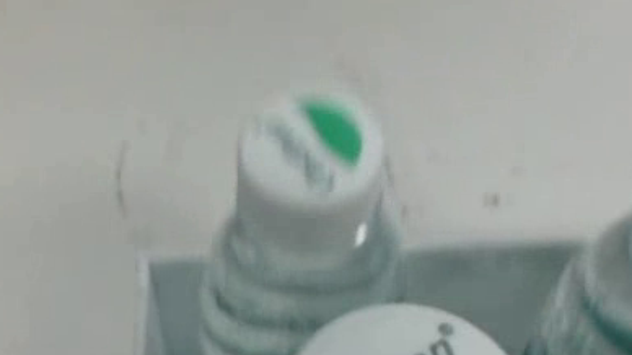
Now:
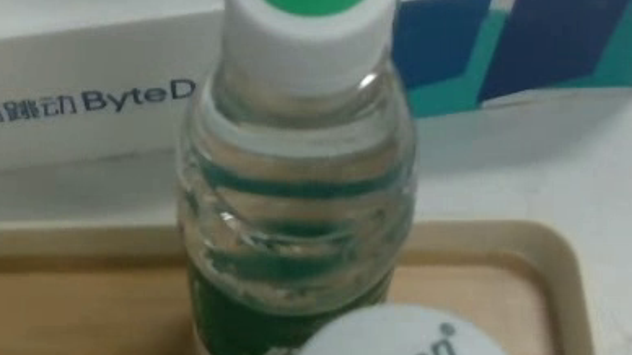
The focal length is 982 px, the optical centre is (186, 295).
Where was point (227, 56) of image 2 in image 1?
moved
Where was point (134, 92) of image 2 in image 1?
out of view
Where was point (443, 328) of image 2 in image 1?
moved
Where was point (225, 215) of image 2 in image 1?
moved
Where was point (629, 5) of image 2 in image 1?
out of view
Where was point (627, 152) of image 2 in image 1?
out of view
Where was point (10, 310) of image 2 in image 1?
out of view
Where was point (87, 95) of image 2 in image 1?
out of view
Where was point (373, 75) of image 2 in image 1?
moved
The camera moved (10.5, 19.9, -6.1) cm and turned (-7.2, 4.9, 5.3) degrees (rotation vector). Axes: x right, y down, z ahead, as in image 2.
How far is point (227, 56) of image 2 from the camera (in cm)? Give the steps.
In image 1: it moved, so can't triangulate
Estimated depth ≈ 19.3 cm
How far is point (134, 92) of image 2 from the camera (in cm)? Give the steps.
In image 1: out of view, so can't triangulate
Estimated depth ≈ 34.8 cm
